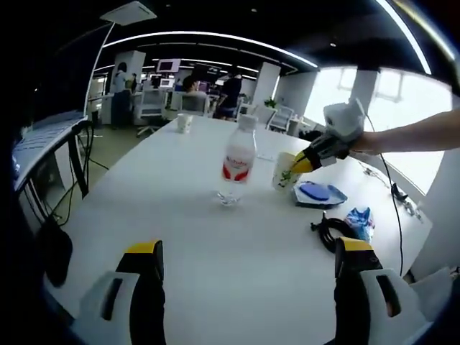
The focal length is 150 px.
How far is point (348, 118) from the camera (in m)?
0.22
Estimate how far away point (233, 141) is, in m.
0.24
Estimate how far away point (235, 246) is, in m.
0.23
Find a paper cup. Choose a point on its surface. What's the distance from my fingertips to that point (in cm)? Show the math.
Where the fingertips would meet: pixel (241, 235), depth: about 12.4 cm
Paper cup: pixel (283, 181), depth: about 33.7 cm
Ahead = object depth - fingertip depth = 33.7 - 12.4 = 21.3 cm
Right of the fingertips: about 9.1 cm
Down from the fingertips: about -4.0 cm
Straight-line distance = sqrt(ahead^2 + right^2 + down^2) = sqrt(21.3^2 + 9.1^2 + (-4.0)^2) = 23.5 cm
